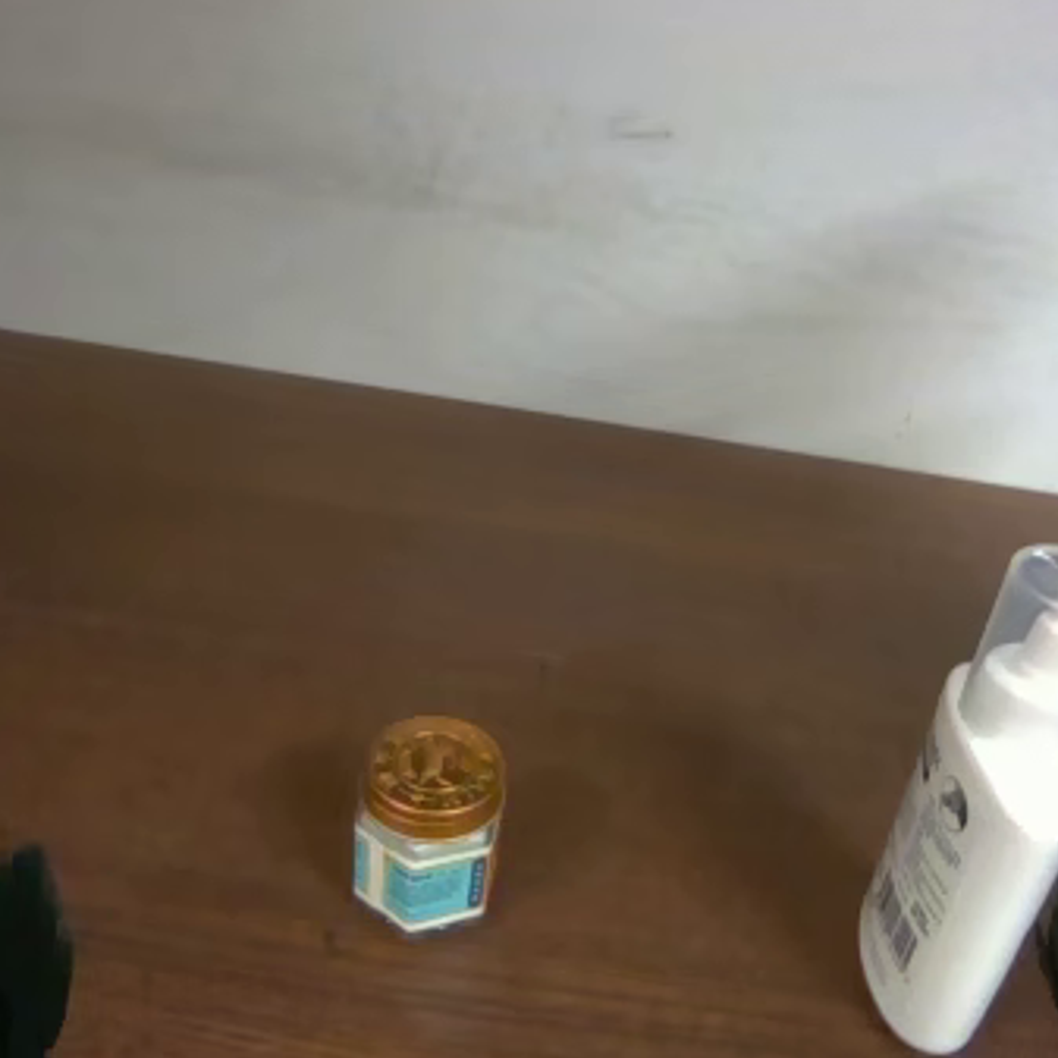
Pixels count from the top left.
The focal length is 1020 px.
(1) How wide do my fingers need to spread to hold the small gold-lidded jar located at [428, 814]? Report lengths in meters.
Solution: 0.038m
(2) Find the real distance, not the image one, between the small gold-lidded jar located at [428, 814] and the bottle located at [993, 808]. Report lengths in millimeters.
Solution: 139mm
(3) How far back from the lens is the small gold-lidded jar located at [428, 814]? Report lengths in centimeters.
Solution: Looks like 26.8cm.
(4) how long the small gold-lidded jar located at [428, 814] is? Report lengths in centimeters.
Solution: Looks like 6.0cm.
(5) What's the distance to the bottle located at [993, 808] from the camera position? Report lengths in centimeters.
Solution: It's roughly 23.1cm from the lens.
